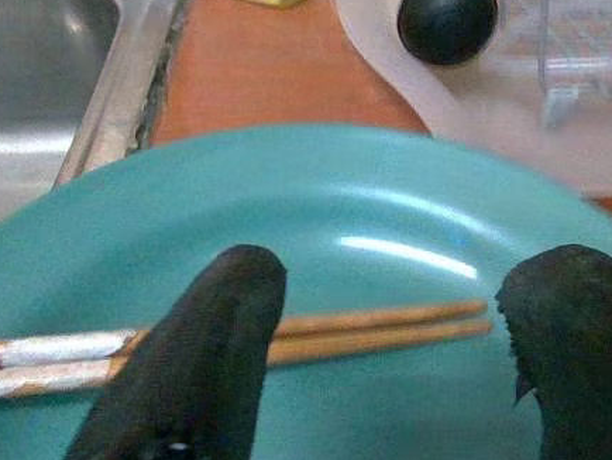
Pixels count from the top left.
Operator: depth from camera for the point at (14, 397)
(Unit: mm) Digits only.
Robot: 158
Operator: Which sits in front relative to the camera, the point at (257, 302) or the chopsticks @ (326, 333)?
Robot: point at (257, 302)
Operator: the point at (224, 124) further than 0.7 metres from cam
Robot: No
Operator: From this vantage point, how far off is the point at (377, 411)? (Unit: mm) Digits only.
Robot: 157
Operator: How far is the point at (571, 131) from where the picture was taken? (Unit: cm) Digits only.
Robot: 24.4
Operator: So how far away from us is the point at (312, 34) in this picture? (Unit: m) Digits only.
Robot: 0.334
